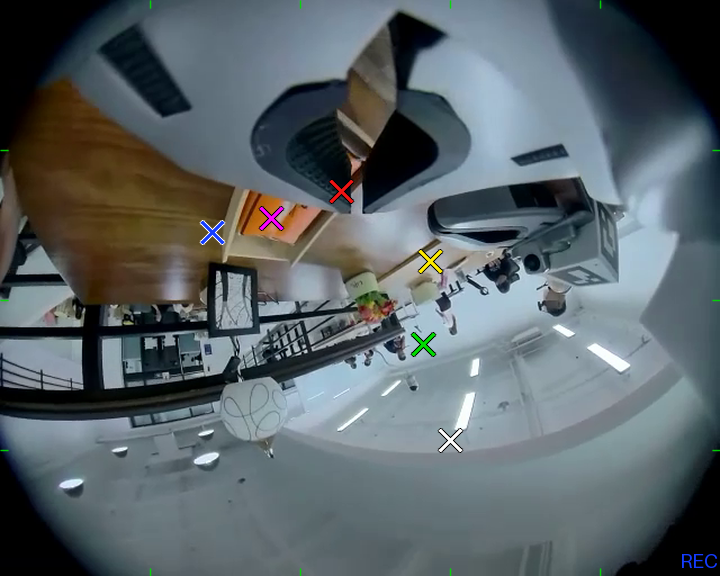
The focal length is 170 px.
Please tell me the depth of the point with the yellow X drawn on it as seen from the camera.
0.743 m or so.
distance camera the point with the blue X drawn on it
Approximately 0.226 m.
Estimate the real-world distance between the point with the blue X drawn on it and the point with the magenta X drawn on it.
About 0.155 m.
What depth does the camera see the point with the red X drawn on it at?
About 0.086 m.
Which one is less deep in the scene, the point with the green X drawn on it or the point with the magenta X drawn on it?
I'd say the point with the magenta X drawn on it.
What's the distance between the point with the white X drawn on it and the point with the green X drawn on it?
It's about 3.084 m.
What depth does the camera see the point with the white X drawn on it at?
Close to 2.361 m.
